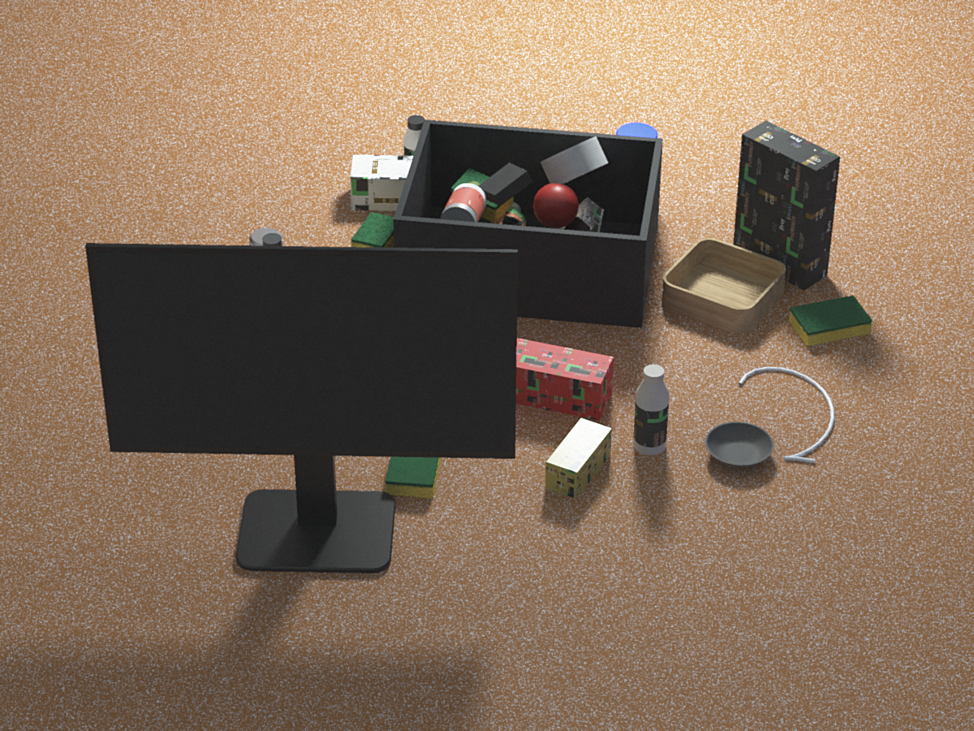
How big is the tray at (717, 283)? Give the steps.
Physical span ≈ 17.9 cm
Edge pixels: (671, 267), (775, 303)
Apparent span = √((775 − 671)² + (303 − 267)²) = 110 px
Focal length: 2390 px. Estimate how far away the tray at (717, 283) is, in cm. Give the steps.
Distance = focal length × physical span ÷ apparent span = 2390 × 17.9 ÷ 110 = 388.9 cm
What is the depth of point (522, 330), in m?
3.826
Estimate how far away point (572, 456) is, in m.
3.499
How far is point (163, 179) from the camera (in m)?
4.170
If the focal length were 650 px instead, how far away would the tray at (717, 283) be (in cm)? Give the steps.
Distance = focal length × physical span ÷ apparent span = 650 × 17.9 ÷ 110 = 105.8 cm
